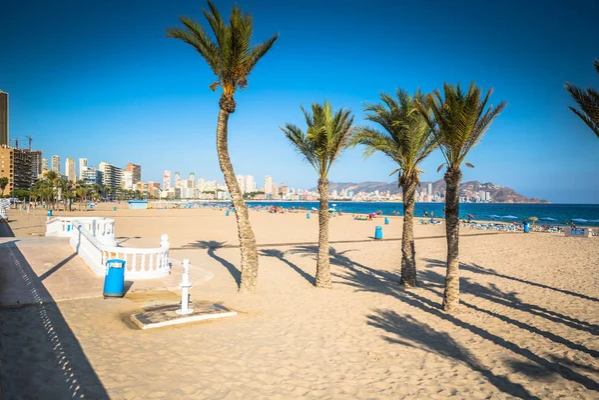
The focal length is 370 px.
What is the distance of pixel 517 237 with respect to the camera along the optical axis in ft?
95.3

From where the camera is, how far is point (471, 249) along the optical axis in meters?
21.3

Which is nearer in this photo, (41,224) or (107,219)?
(107,219)

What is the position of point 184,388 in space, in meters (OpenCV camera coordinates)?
(-1.45, 2.37, 4.59)

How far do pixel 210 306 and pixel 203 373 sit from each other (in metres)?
3.19

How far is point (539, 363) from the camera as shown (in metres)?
5.96

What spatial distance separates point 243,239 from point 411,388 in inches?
242

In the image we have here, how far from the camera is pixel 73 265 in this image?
11.7 m

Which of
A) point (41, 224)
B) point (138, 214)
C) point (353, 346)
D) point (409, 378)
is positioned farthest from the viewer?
point (138, 214)

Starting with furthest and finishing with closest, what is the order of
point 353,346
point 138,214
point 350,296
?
point 138,214
point 350,296
point 353,346

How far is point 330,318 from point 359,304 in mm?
1564

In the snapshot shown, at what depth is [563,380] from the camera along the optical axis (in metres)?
5.36

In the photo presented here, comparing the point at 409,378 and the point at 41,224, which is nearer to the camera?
the point at 409,378

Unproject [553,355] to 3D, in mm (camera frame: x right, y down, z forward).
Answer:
(4387, 2681, 6305)

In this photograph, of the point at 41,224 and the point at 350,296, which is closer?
the point at 350,296

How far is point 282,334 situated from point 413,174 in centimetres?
737

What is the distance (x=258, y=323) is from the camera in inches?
295

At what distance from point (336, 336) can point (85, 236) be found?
389 inches

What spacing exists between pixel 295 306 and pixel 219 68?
21.6ft

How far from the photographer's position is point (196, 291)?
1001cm

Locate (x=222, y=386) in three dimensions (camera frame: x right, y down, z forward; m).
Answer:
(-1.00, 2.41, 4.73)

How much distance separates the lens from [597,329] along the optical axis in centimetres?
766

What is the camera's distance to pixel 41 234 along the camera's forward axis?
20984 millimetres
